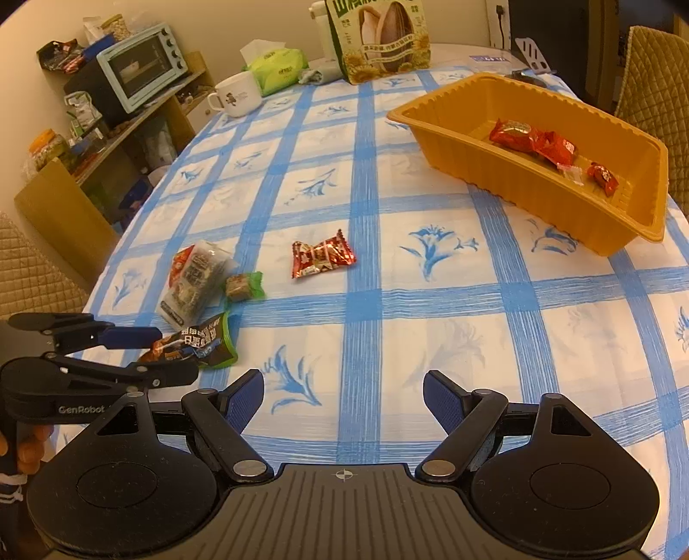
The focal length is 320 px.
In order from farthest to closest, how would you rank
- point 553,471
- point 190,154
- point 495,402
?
point 190,154 → point 495,402 → point 553,471

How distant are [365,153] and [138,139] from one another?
1272 millimetres

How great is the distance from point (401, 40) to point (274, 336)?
1.963 ft

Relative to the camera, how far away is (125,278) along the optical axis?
34.8 cm

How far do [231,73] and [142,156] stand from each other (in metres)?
0.542

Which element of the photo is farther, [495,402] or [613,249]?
[613,249]

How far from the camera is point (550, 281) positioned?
0.704ft

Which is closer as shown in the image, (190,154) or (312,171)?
(312,171)

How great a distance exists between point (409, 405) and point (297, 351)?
9.0 centimetres

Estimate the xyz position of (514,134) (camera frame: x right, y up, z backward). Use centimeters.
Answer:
(19.3, 18.5, -29.3)

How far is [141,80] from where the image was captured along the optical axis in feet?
2.775

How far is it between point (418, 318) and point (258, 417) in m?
0.133

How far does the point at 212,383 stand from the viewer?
9.19 inches

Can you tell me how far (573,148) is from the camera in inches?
10.58

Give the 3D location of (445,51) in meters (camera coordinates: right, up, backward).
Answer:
(0.254, 0.614, -0.602)

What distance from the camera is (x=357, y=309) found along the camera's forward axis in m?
0.242

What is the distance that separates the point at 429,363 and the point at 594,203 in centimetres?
16.6

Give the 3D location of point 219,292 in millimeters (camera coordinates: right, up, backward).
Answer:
(-114, 6, -285)

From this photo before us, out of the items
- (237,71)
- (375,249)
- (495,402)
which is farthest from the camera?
(237,71)

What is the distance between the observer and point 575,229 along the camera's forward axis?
21.7 cm

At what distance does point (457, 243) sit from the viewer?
0.837ft

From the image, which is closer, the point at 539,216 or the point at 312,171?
the point at 539,216

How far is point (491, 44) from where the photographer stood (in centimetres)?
85.0
